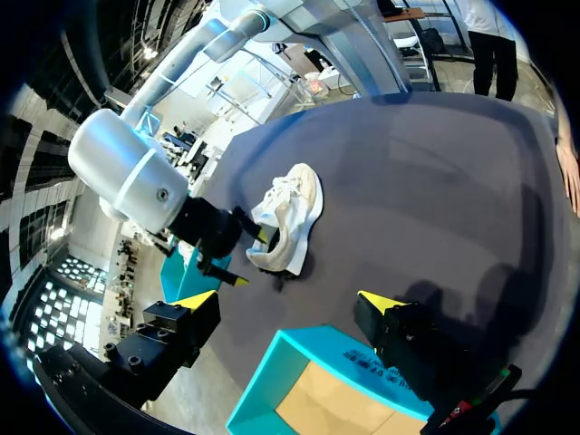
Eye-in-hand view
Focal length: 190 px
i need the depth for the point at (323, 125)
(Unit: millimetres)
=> around 574 mm
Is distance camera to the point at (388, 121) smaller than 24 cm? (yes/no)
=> no
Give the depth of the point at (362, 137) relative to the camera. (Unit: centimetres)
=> around 44.6 cm
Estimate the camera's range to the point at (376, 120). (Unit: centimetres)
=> around 43.3 cm
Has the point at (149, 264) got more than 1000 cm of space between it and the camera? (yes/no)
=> no
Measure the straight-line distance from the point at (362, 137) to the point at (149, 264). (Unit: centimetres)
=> around 653.3 cm
